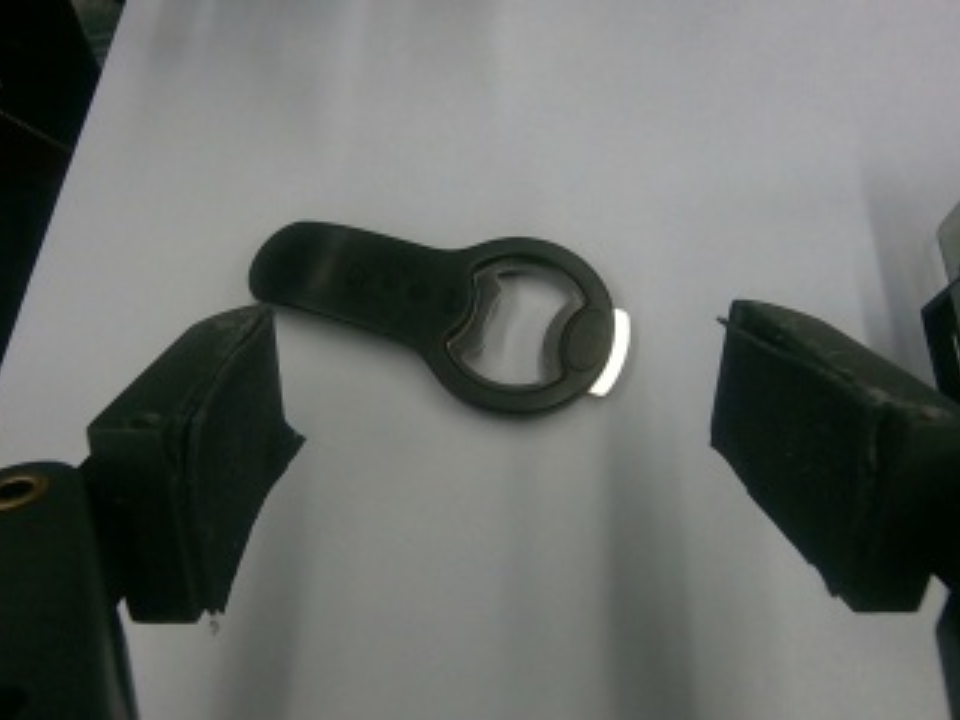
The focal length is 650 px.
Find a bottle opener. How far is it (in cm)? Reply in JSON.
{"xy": [448, 313], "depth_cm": 15.7}
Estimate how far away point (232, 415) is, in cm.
8.2
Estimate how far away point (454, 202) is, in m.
0.181
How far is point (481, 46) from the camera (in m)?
0.204
